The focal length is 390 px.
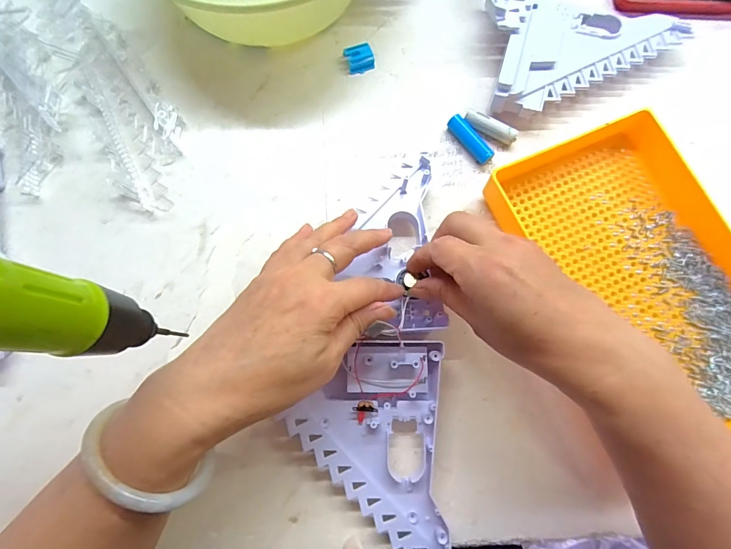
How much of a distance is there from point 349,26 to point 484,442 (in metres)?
0.387

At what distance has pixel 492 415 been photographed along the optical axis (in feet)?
0.990

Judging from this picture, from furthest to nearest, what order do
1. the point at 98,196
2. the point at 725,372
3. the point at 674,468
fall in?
the point at 98,196, the point at 725,372, the point at 674,468

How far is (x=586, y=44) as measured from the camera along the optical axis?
0.347 metres

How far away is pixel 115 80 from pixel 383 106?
0.241 m

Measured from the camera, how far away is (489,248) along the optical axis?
0.226m

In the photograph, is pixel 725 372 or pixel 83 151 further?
pixel 83 151

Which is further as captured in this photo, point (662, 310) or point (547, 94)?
point (547, 94)

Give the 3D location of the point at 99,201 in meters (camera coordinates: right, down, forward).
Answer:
(-0.226, -0.062, 0.331)

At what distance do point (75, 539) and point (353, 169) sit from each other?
0.981 ft

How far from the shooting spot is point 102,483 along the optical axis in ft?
0.628

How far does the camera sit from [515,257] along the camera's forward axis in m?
0.222

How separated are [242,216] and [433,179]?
16.9 cm

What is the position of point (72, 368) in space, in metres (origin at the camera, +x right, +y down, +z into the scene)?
(-0.226, 0.073, 0.300)

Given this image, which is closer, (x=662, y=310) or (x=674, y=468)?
(x=674, y=468)

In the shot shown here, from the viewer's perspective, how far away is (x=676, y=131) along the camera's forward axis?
36.1 cm

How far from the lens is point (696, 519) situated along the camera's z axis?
193 mm

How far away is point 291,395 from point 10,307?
0.419 feet

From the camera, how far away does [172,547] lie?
0.900ft

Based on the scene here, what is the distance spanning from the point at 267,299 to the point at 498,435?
0.681ft

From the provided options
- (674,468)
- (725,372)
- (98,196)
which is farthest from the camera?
(98,196)

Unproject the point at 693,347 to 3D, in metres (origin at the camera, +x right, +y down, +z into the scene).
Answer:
(0.254, 0.057, 0.301)

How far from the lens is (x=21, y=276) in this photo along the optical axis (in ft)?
0.441
